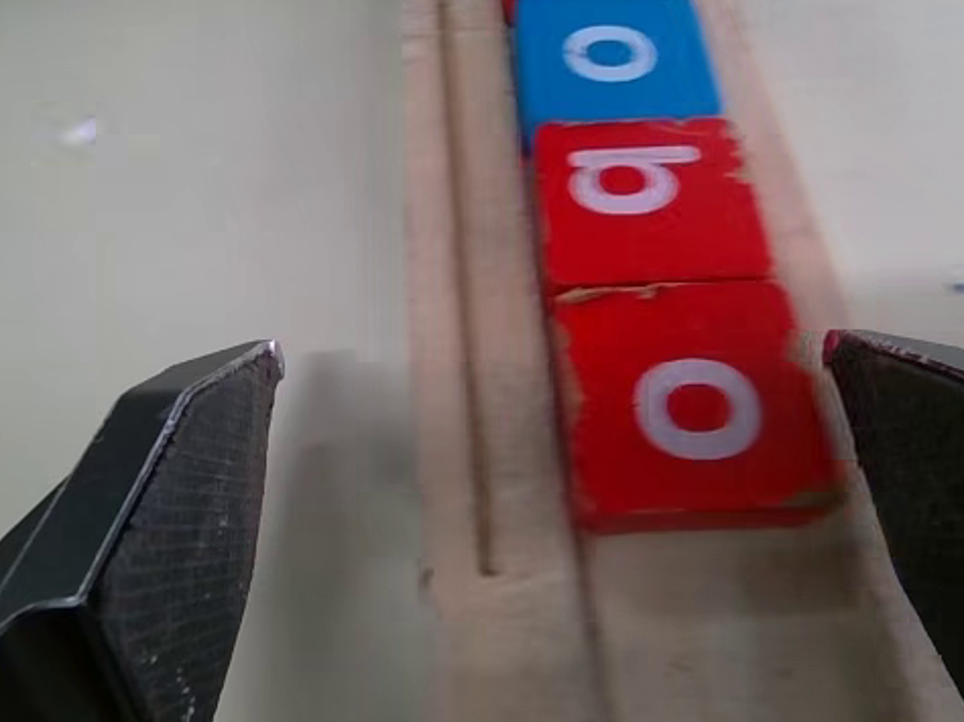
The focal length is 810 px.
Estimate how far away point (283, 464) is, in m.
0.106
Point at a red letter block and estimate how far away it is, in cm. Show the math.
Pixel: (692, 419)
Edge pixels: (564, 414), (813, 399)
Size in pixels = √((813 - 564)² + (414 - 399)²) = 249 px
True size ≈ 3.1 cm
Depth = focal length · true size / size in pixels = 810 · 3.1 / 249 = 10.1 cm
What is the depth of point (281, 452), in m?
0.107
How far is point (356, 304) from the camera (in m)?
0.119
